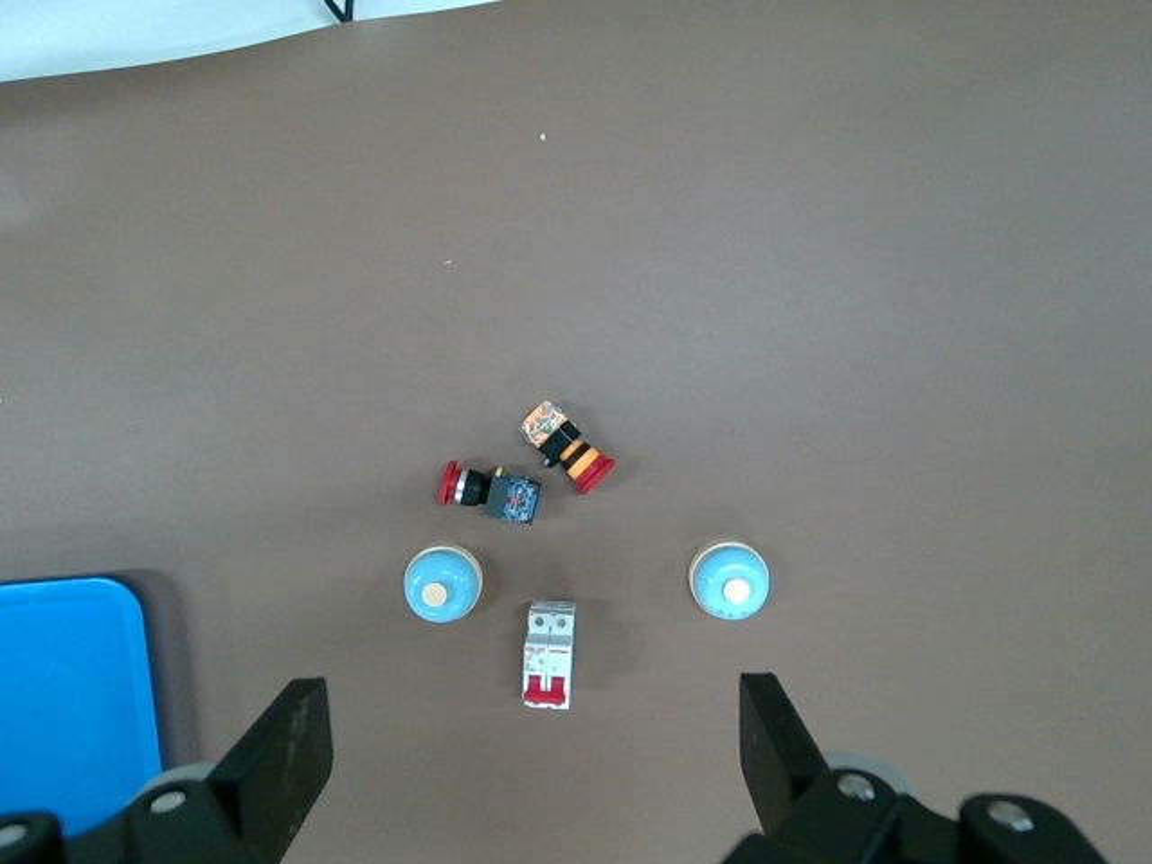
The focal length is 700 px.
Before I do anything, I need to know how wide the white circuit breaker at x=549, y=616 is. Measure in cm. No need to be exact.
Looks like 4 centimeters.
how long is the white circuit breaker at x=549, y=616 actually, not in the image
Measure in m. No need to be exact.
Best guess, 0.08 meters.
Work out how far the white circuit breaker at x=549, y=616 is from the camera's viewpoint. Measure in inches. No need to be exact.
I'd say 22 inches.
